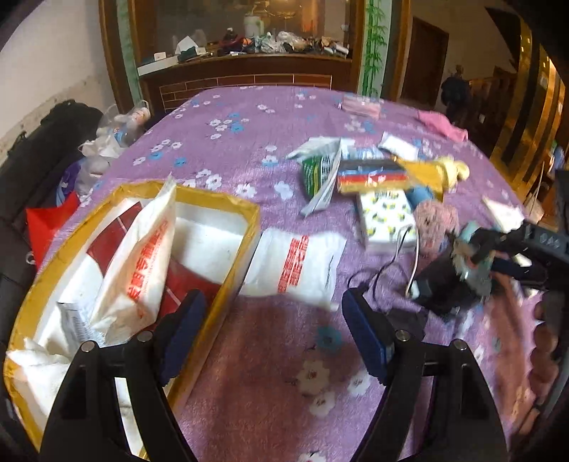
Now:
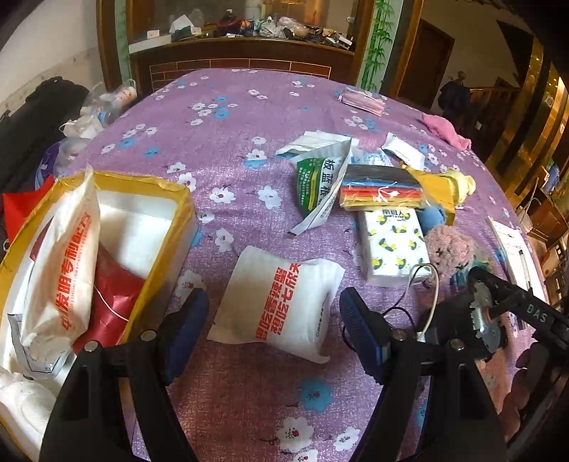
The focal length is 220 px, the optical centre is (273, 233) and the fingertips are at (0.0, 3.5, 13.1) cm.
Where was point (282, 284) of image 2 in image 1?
[296, 250]
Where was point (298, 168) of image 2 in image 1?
[303, 165]
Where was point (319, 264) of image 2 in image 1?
[325, 236]
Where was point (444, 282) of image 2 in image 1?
[435, 247]
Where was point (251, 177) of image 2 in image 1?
[267, 174]
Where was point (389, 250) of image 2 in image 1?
[381, 221]
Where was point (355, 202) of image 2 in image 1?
[349, 188]
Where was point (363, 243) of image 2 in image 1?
[361, 220]
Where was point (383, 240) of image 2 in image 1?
[375, 215]
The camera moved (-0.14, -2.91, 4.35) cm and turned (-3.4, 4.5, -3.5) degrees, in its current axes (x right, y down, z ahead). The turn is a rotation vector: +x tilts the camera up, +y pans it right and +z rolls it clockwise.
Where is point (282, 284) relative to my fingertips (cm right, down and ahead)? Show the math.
Match in image 1: (296, 250)
Lens distortion: small
Corrected for the turn = (296, 250) rotated by (3.4, -4.5, 3.5) degrees = (278, 238)
Disparity in y = 238 - 284 = -46 px
Pixels from centre = 238 - 233 = 5 px
Depth = (focal length * move down - pixels from centre * move ahead) / disparity = (220 * (-2.91) - 5 * 4.35) / (-46) = (-640.2 - 21.75) / (-46) = -661.95 / (-46) = 14.4 cm
Right of the camera = (x - centre x) * depth / focal length = (282 - 273) * 14.4 / 220 = 0.6 cm
Down from the camera = (y - centre y) * depth / focal length = (284 - 233) * 14.4 / 220 = 3.3 cm
Offset = (right, down, depth) - fingertips = (0.6, 3.3, 14.4) - (0.0, 3.5, 13.1) = (0.6, -0.2, 1.3) cm
Is that point where the fingertips would close? maybe
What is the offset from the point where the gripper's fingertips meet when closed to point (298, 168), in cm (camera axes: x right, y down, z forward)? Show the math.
Match in image 1: (303, 165)
Lens distortion: too large to triangulate
Depth: about 17.5 cm
Right of the camera = (x - centre x) * depth / focal length = (298 - 273) * 17.5 / 220 = 2.0 cm
Down from the camera = (y - centre y) * depth / focal length = (168 - 233) * 17.5 / 220 = -5.2 cm
Offset = (right, down, depth) - fingertips = (2.0, -5.2, 17.5) - (0.0, 3.5, 13.1) = (2.0, -8.7, 4.4) cm
Is that point where the fingertips would close? no
